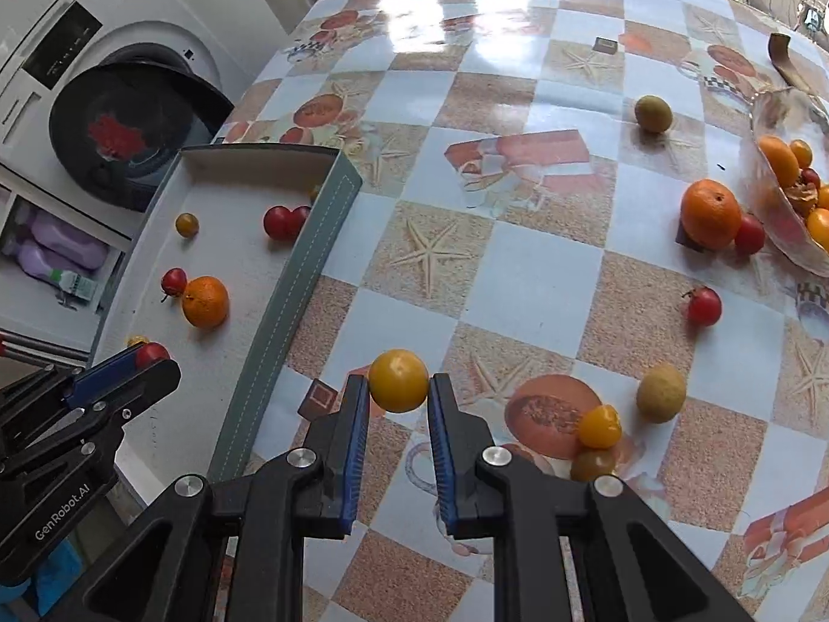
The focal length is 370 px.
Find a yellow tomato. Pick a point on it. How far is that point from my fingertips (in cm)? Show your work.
Where the fingertips would meet: at (398, 396), depth: about 12.9 cm
Yellow tomato: at (398, 381), depth: about 12.1 cm
Forward = object depth - fingertip depth = 12.1 - 12.9 = -0.8 cm
Right of the fingertips: about 0.0 cm
Down from the fingertips: about -0.8 cm
Straight-line distance = sqrt(forward^2 + right^2 + down^2) = sqrt((-0.8)^2 + 0.0^2 + (-0.8)^2) = 1.1 cm
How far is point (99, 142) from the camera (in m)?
0.520
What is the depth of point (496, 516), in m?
0.065
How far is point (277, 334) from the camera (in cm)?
21.5
